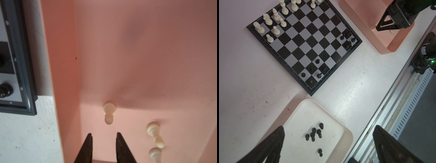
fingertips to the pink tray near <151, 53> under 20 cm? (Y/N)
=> Y
